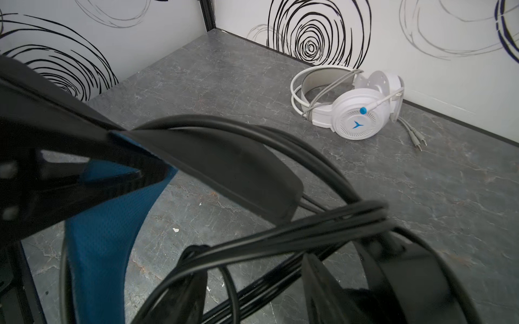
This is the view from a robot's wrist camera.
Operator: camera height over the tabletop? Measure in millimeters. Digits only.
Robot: 304
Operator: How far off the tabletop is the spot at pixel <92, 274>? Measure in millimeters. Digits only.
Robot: 186
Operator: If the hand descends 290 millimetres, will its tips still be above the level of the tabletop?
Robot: No.
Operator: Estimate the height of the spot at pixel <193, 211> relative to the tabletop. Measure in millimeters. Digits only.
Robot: 0
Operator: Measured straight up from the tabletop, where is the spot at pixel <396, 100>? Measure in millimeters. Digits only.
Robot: 87
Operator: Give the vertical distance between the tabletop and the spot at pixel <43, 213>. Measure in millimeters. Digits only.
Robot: 225
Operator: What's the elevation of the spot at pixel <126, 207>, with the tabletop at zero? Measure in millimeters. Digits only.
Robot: 195
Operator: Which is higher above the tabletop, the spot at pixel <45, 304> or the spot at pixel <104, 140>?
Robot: spot at pixel <104, 140>
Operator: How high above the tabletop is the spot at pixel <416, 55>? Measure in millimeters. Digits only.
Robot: 70
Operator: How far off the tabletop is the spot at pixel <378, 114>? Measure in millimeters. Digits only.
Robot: 77
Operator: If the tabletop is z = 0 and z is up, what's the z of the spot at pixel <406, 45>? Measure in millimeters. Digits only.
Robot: 82
